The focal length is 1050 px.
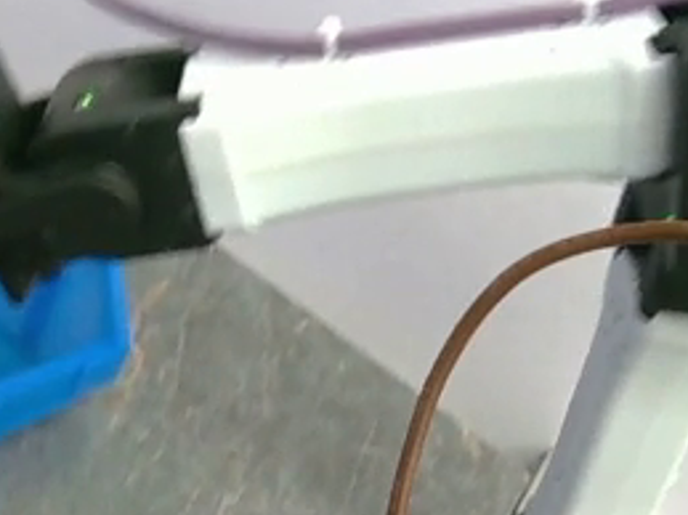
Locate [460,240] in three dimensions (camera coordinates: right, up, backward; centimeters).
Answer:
(9.7, 1.2, -87.0)

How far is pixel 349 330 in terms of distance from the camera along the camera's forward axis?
0.936 metres

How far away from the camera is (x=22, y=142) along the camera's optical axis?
1.325 feet

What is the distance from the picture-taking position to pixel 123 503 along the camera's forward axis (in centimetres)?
64.6

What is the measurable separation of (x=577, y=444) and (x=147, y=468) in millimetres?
301

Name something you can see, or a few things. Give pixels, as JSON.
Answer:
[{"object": "strand", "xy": [545, 258]}]

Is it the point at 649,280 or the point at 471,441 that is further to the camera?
the point at 471,441

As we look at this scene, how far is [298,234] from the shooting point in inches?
36.62

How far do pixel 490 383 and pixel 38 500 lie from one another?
1.371ft

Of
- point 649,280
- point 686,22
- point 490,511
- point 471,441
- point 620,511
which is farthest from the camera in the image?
point 471,441

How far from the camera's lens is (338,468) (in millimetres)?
763

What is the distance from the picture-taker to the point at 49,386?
62.9 cm

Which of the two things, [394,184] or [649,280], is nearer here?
[394,184]

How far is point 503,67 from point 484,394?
0.555 m

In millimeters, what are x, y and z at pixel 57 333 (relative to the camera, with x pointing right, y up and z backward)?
(-187, -51, -693)

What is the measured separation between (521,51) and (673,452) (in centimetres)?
21.9

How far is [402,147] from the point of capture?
39.3 centimetres

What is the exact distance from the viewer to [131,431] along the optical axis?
69.8cm
